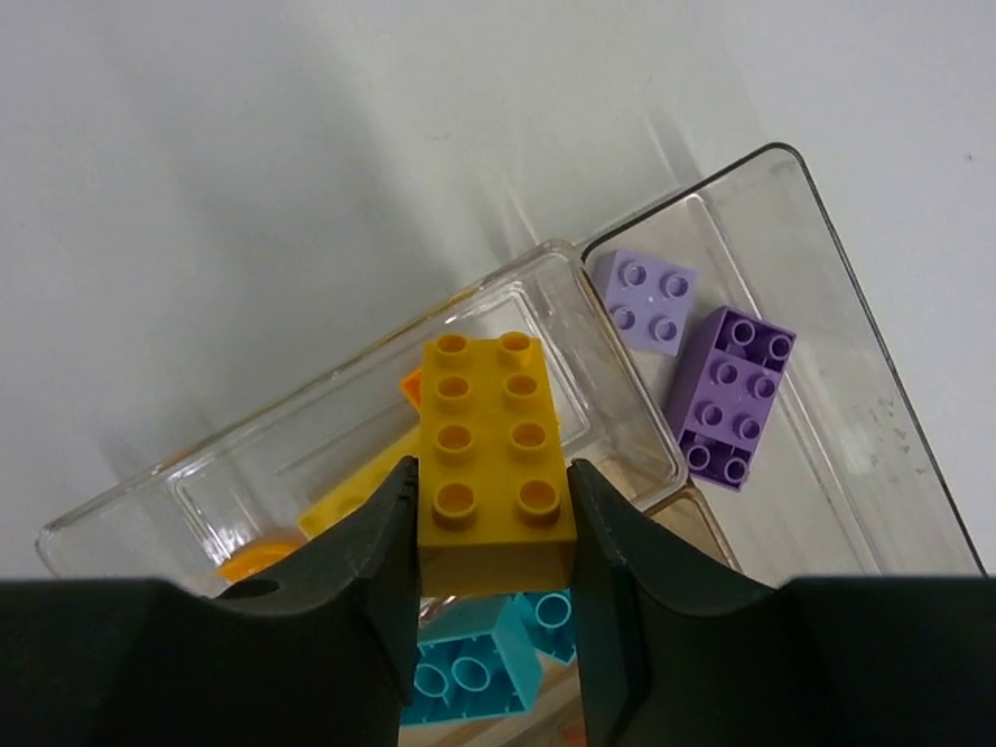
[INFO] the yellow brick at (495, 514) aperture needed: 31 mm
[INFO] distance the yellow brick at (495, 514) to the purple block at (648, 291): 120 mm
[INFO] camera range to the purple block at (648, 291): 215 mm
